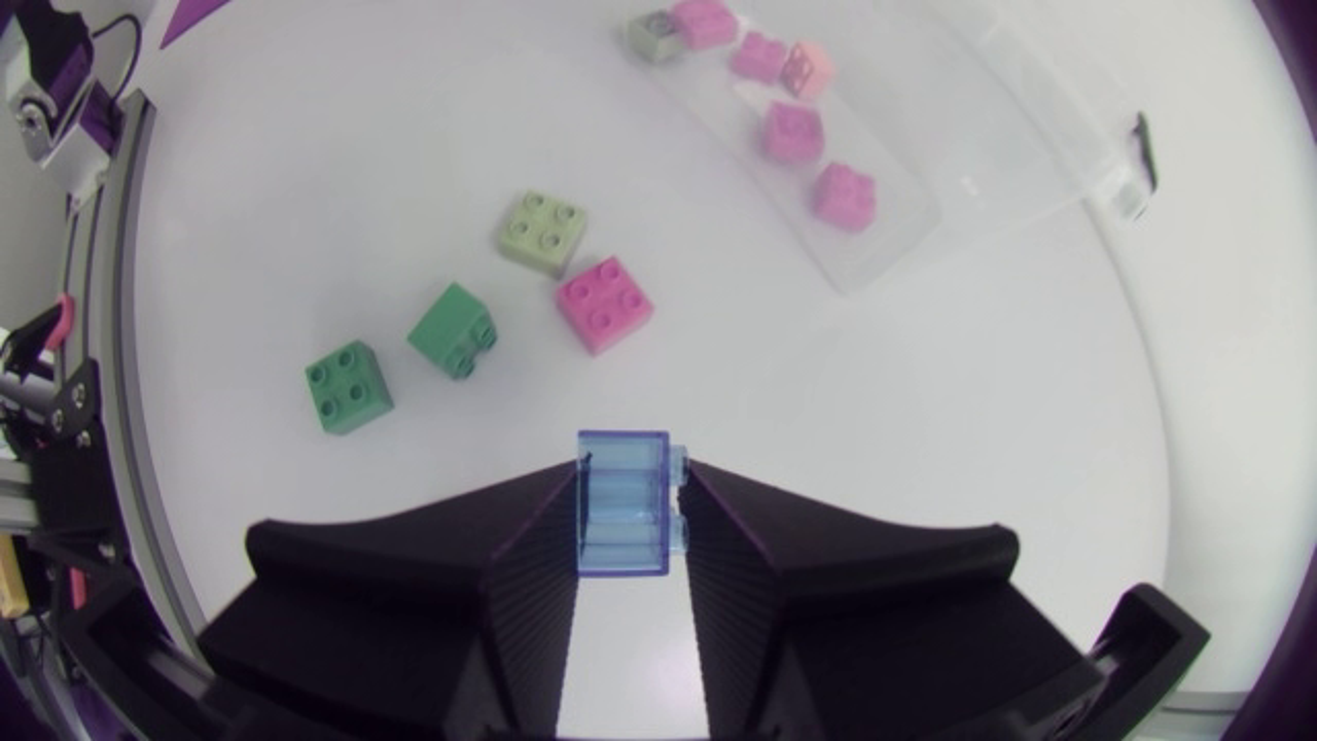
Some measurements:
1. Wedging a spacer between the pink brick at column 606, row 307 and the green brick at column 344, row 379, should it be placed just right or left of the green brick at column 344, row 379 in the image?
right
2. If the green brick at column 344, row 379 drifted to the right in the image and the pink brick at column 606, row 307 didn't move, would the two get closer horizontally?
yes
